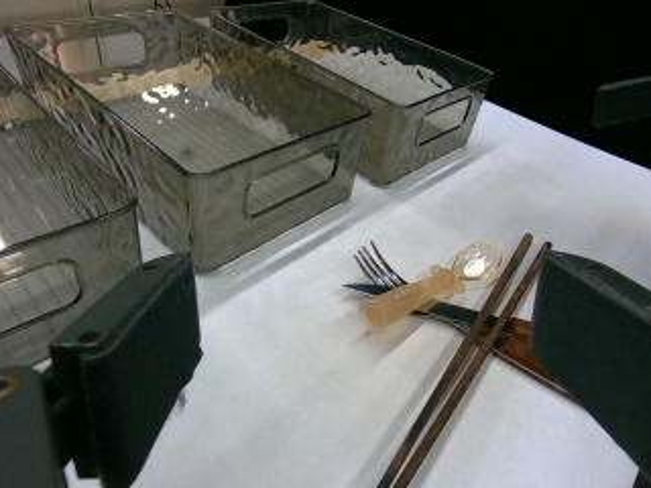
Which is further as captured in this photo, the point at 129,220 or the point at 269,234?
the point at 269,234

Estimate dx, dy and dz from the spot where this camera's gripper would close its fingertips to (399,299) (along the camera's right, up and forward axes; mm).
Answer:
(32, -25, 143)

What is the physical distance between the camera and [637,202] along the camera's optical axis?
429 mm

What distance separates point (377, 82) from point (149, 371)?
502 millimetres

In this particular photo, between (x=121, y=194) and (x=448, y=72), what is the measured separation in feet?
1.183

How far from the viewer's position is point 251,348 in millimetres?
246

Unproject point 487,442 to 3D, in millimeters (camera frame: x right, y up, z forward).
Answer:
(82, -101, 221)

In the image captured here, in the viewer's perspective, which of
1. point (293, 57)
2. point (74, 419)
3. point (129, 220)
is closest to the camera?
point (74, 419)

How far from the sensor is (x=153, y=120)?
1.367 ft

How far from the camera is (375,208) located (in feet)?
1.186

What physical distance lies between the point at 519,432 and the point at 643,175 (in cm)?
38.9

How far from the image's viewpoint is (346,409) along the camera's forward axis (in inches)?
8.89

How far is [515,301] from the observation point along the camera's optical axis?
0.292 m

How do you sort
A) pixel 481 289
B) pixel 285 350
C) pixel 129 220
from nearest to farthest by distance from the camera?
pixel 129 220 < pixel 285 350 < pixel 481 289

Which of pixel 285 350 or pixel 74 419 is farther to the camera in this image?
pixel 285 350

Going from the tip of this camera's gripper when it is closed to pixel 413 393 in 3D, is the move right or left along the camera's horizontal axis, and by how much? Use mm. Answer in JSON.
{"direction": "right", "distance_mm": 37}

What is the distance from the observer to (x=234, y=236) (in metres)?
0.280

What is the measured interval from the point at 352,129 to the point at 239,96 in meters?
0.165

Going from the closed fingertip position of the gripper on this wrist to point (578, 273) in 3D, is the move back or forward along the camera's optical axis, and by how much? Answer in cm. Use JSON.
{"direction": "back", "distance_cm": 4.2}

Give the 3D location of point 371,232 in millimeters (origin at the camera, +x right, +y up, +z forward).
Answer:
(35, 9, 337)

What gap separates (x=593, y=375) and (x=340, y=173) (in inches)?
10.69

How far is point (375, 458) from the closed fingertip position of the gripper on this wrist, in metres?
0.135

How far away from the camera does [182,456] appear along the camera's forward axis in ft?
0.652

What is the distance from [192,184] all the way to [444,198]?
0.758 ft

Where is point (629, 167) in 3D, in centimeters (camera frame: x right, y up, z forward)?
(34.1, 8.6, 48.6)

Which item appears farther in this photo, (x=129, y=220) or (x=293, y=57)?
(x=293, y=57)

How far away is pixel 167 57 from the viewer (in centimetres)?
45.2
